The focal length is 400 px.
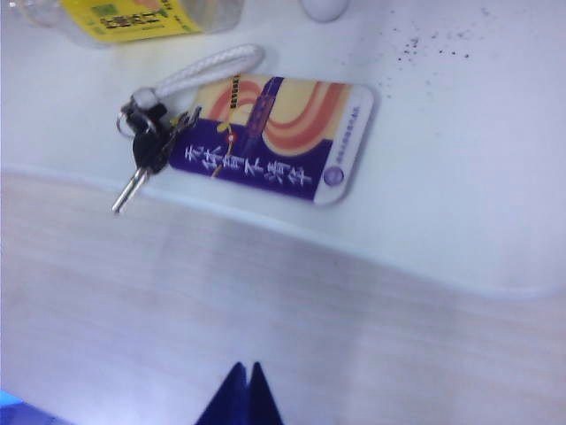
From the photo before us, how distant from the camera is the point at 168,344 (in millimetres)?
269

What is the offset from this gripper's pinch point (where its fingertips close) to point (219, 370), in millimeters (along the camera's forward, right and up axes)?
(156, -34, -62)

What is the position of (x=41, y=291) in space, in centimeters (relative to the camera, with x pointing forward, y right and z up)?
(31.8, -19.4, -6.3)

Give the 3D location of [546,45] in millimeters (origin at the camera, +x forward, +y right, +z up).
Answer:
(193, 125, 80)

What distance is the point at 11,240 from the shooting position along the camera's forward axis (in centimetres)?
34.7

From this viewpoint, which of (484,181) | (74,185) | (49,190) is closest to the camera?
(484,181)

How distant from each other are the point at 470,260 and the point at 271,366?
0.437 ft

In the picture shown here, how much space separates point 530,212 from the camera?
6.73 inches

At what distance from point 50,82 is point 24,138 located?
49 millimetres

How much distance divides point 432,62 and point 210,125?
0.415ft

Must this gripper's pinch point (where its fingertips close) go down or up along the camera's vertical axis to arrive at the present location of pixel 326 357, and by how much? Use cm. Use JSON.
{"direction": "down", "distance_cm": 4.7}

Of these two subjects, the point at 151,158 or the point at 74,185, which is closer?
the point at 151,158

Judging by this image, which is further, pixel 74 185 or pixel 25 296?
pixel 25 296

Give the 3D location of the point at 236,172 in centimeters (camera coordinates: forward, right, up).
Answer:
(22.1, -2.8, 2.1)

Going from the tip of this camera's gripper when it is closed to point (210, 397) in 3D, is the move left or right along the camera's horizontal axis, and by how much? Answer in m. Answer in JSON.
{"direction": "left", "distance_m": 0.038}

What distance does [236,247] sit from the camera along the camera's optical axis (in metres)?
0.277

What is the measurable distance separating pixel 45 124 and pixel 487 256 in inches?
11.91

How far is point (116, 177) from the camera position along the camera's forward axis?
0.839ft

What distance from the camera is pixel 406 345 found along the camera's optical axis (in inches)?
8.76

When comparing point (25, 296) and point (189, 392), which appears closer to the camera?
point (189, 392)

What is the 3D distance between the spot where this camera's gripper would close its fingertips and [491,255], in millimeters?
122

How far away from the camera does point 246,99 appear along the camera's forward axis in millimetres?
235

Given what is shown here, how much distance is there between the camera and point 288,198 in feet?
0.690

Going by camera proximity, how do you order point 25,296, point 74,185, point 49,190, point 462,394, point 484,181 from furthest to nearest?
point 49,190 → point 25,296 → point 74,185 → point 462,394 → point 484,181

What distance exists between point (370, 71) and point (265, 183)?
0.085 meters

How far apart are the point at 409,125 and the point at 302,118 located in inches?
2.22

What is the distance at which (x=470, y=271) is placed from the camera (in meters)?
0.171
